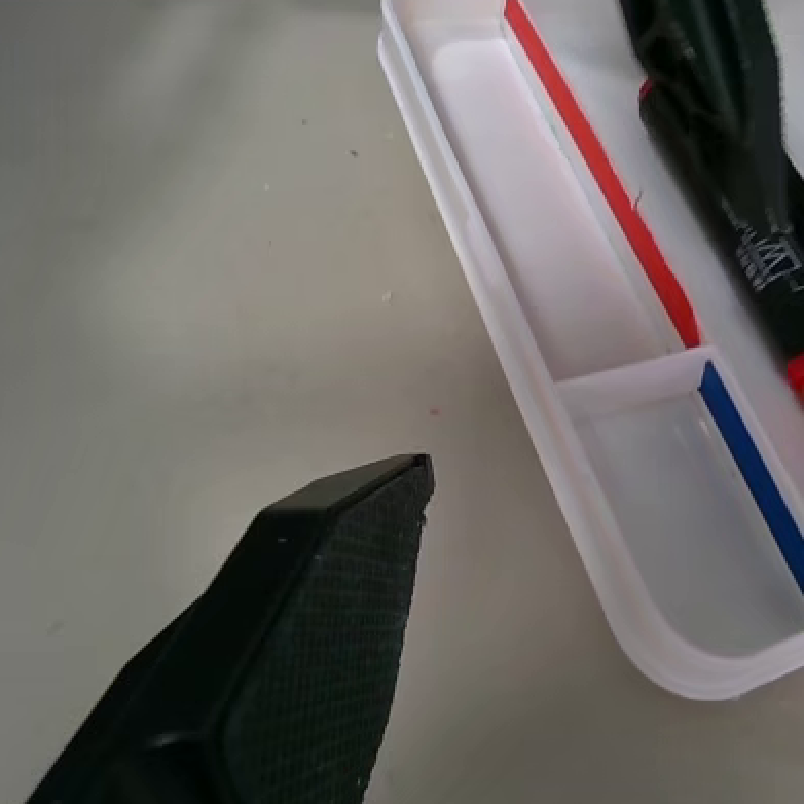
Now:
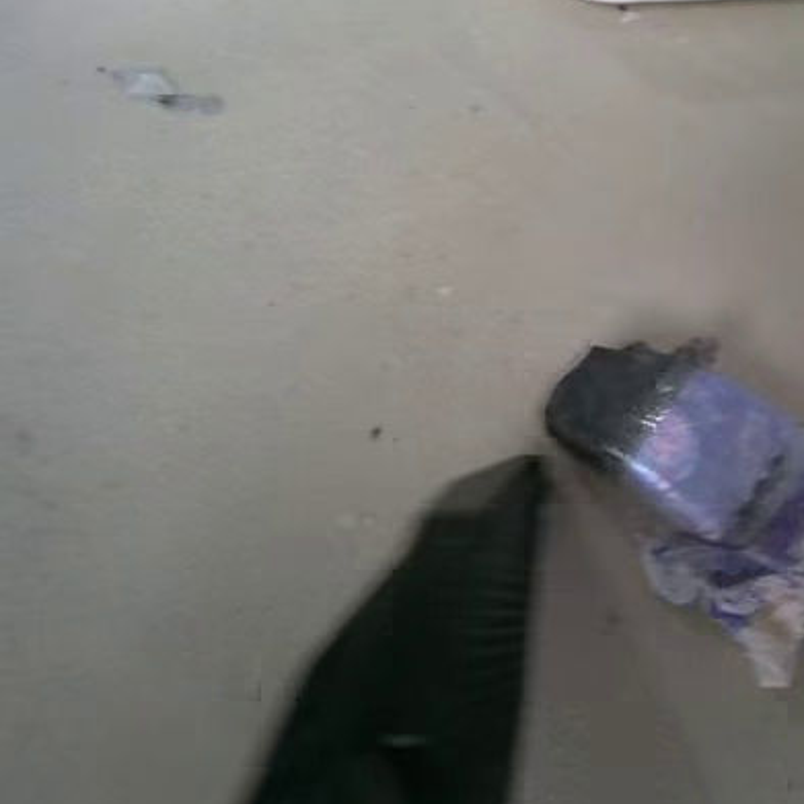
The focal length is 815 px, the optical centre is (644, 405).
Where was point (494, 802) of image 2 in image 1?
on the gripper
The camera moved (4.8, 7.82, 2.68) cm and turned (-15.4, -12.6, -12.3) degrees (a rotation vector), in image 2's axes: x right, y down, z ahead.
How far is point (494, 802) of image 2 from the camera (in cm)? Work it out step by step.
Match in image 1: it moves with the camera, so can't triangulate
Depth ≈ 7.3 cm
